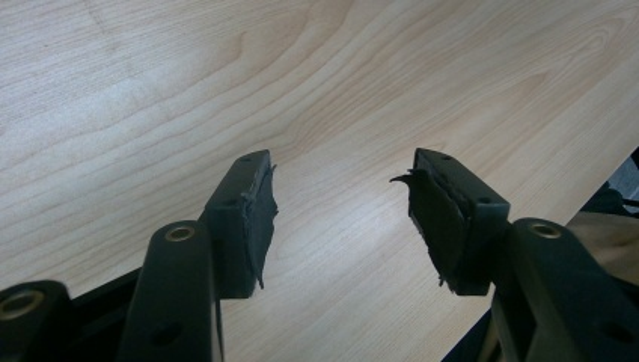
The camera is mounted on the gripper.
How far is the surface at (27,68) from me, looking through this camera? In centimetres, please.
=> The surface at (27,68) sits about 16.4cm away.
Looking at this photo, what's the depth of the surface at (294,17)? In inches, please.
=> Roughly 8.6in.
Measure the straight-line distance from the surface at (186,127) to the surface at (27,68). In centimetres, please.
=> Looks like 7.9cm.
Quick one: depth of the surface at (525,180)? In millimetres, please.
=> I'd estimate 280mm.
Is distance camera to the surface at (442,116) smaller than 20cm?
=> no
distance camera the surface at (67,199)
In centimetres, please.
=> The camera is 16.4cm from the surface at (67,199).
